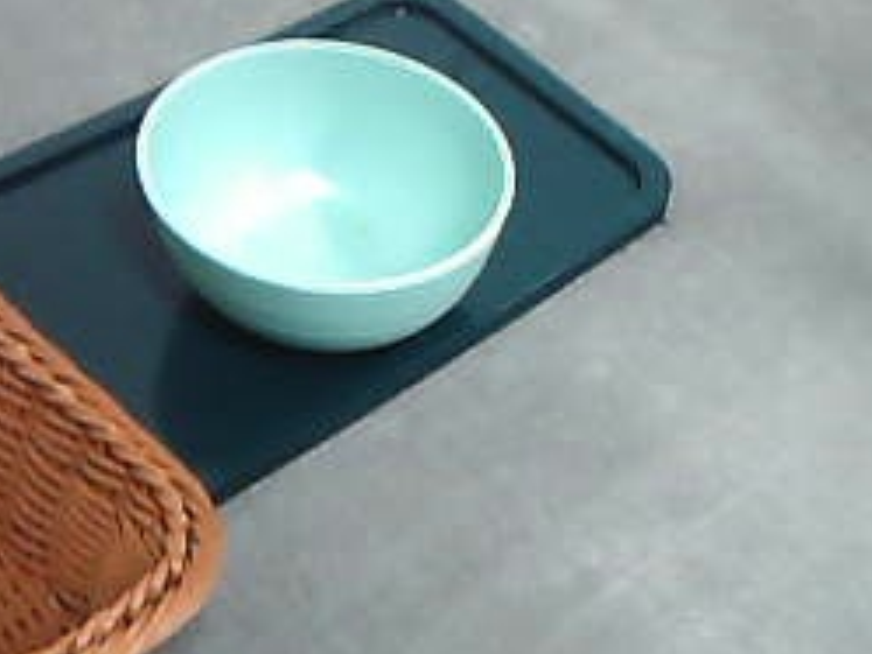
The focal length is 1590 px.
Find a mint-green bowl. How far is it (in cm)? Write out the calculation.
Pixel: (323, 176)
Edge pixels: (151, 104), (480, 268)
Size in the image = sqrt((480 - 151)^2 + (268 - 104)^2) = 368 px
Physical size ≈ 12.1 cm
Depth = focal length * physical size / size in the image = 1590 * 12.1 / 368 = 52.3 cm
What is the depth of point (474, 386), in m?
0.553
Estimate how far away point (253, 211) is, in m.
0.564
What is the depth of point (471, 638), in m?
0.490
